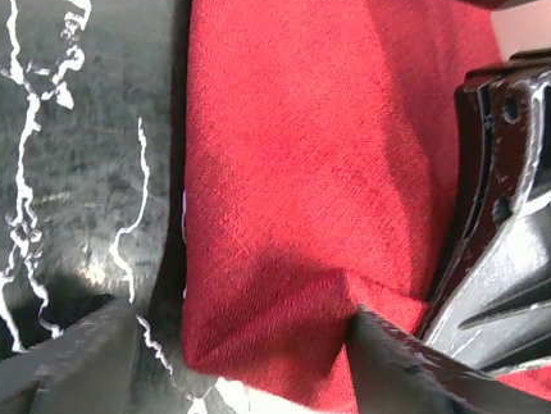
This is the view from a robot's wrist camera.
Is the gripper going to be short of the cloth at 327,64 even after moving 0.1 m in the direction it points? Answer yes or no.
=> no
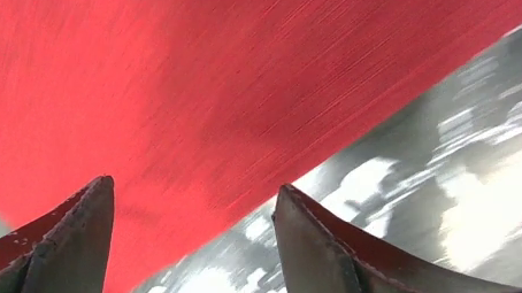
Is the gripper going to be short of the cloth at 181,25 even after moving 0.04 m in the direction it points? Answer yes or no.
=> yes
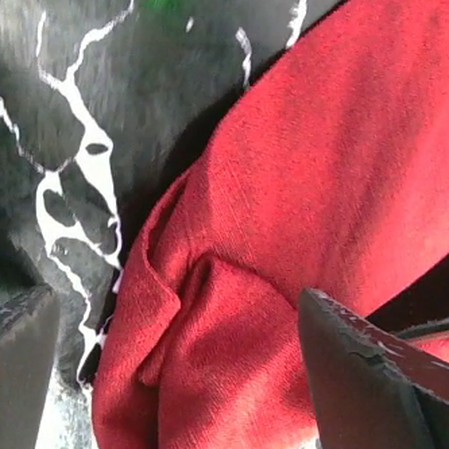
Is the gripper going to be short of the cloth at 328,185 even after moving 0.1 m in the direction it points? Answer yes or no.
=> no
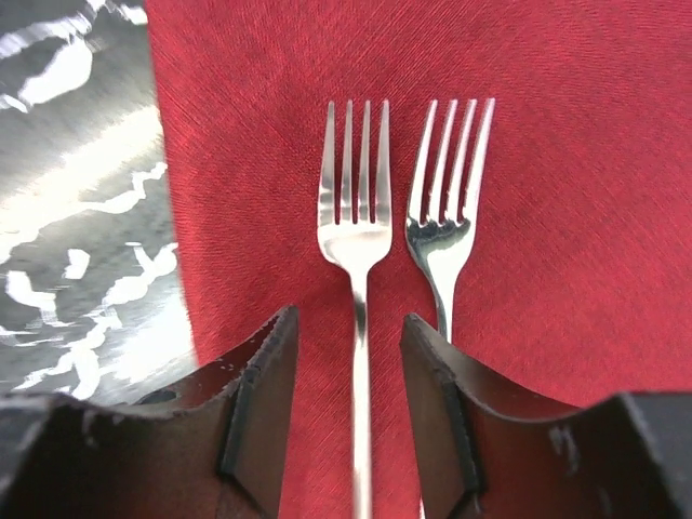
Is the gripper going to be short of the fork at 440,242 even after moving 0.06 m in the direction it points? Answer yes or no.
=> no
